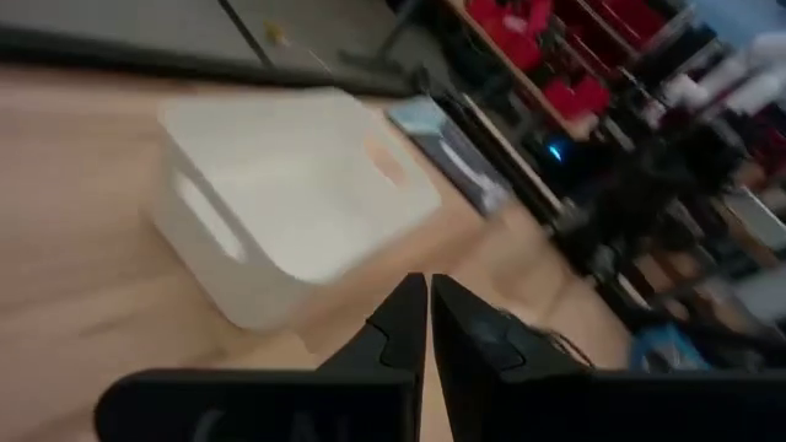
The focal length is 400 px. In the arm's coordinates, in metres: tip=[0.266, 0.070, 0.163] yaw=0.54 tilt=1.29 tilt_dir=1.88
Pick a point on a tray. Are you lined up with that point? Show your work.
Tray: at (295, 195)
Where the gripper would land if it went straight down: below the image
Error right in the image ≈ -0.001 m
Error up in the image ≈ 0.218 m
Image right, in the arm's axes = (cos(yaw), sin(yaw)) = (cos(0.54), sin(0.54)) = (0.858, 0.514)
Image up, in the arm's axes = (-sin(yaw), cos(yaw)) = (-0.514, 0.858)
Move = error right * image right + error up * image up = -0.001 * (0.858, 0.514) + 0.218 * (-0.514, 0.858) = (-0.113, 0.187) m
Target = tip + move = (0.266, 0.070) + (-0.113, 0.187) = (0.153, 0.257) m
Length of the move = sqrt((-0.113)^2 + 0.187^2) = 0.218 m
Lined up (within 0.02 m)? 0.218 >= 0.02, so no
